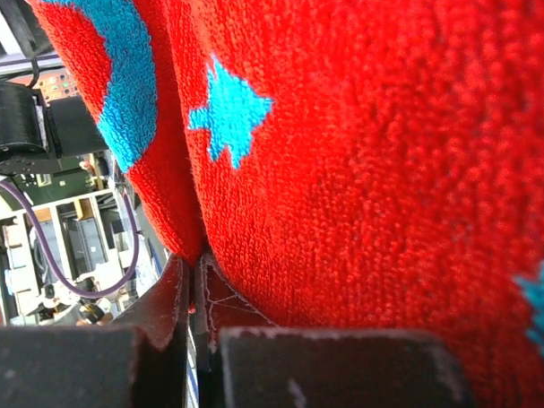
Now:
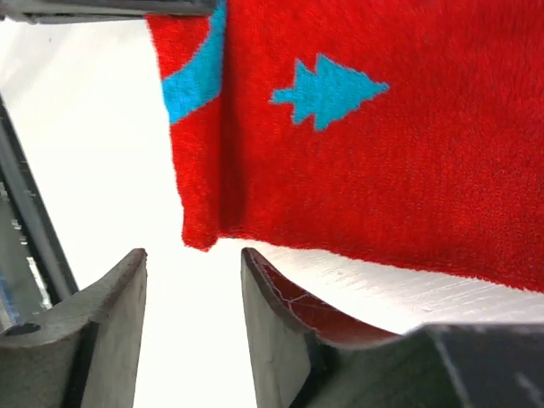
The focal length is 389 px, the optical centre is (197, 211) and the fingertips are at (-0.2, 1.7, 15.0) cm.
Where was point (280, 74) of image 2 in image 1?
[194, 88]
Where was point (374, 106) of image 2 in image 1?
[267, 134]
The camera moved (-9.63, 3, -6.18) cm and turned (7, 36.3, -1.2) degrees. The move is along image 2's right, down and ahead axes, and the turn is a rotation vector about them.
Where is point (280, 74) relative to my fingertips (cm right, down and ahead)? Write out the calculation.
Match in image 1: (194, 88)
Lens distortion: small
Without the rotation = (194, 88) rotated by (-7, -36.3, 1.2) degrees = (-85, 114)
Parallax in x = -85 - 280 = -365 px
Pixels from centre = -85 - 197 = -282 px
Depth = (focal length * move right - pixels from centre * move ahead) / parallax = (389 * (-9.63) - (-282) * (-6.18)) / (-365) = (-3746.07 - 1742.76) / (-365) = -5488.83 / (-365) = 15.0 cm
Right of the camera = (x - centre x) * depth / focal length = (280 - 197) * 15.0 / 389 = 3.2 cm
Down from the camera = (y - centre y) * depth / focal length = (74 - 211) * 15.0 / 389 = -5.3 cm
From the fingertips = (right, down, depth) - fingertips = (3.2, -5.3, 15.0) - (-0.2, 1.7, 15.0) = (3.4, -7.0, 0.0) cm
Between the fingers? no
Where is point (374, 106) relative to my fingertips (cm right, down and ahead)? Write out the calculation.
Match in image 1: (267, 134)
Lens distortion: small
Without the rotation = (267, 134) rotated by (-7, -36.3, 1.2) degrees = (8, 178)
Parallax in x = 8 - 374 = -366 px
Pixels from centre = 8 - 197 = -189 px
Depth = (focal length * move right - pixels from centre * move ahead) / parallax = (389 * (-9.63) - (-189) * (-6.18)) / (-366) = (-3746.07 - 1168.02) / (-366) = -4914.09 / (-366) = 13.4 cm
Right of the camera = (x - centre x) * depth / focal length = (374 - 197) * 13.4 / 389 = 6.1 cm
Down from the camera = (y - centre y) * depth / focal length = (106 - 211) * 13.4 / 389 = -3.6 cm
From the fingertips = (right, down, depth) - fingertips = (6.1, -3.6, 13.4) - (-0.2, 1.7, 15.0) = (6.3, -5.3, -1.6) cm
Between the fingers? no
